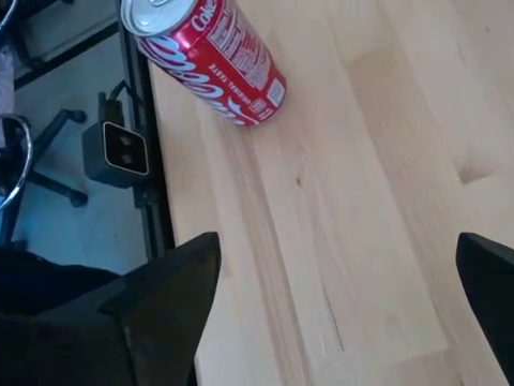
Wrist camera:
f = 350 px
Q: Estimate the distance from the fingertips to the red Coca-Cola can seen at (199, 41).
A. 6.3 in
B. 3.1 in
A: A
